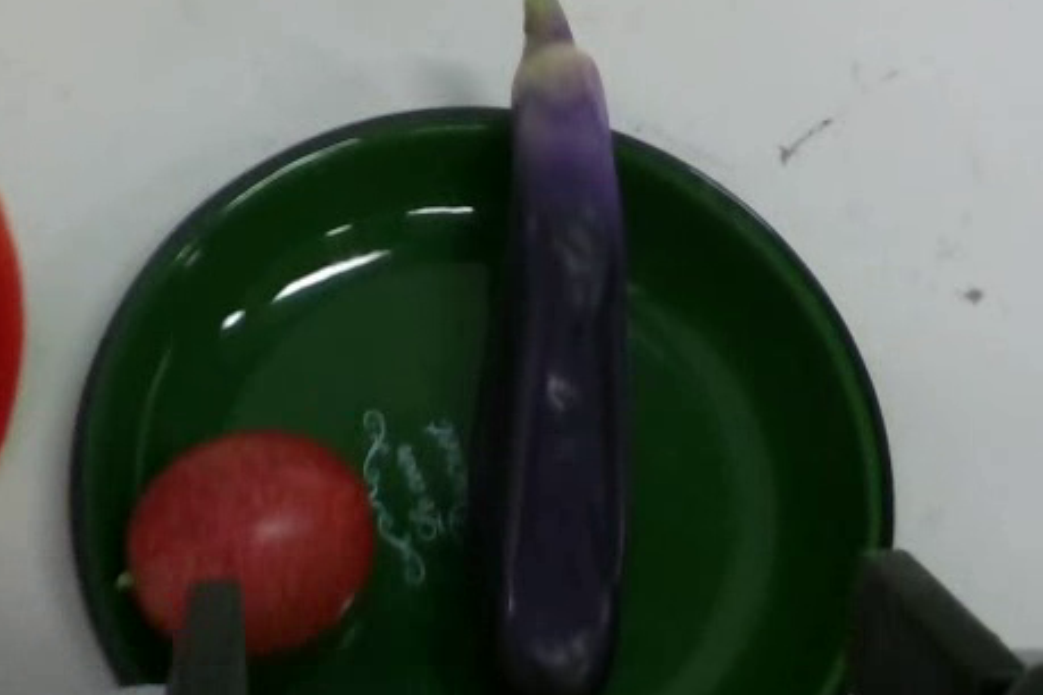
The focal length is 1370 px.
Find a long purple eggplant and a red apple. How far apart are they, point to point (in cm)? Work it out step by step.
Long purple eggplant: at (553, 391), depth ≈ 35.3 cm
Red apple: at (260, 509), depth ≈ 34.2 cm
Difference in the image plane ≈ 8.1 cm
Depth difference = 35.3 - 34.2 = 1.1 cm
Straight-line distance = √(difference in the image plane² + depth difference²) = √(8.1² + 1.1²) = 8.2 cm
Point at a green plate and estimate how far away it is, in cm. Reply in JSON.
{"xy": [310, 305], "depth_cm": 41.3}
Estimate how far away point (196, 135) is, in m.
0.44
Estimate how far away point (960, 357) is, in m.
0.40
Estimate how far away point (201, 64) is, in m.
0.45
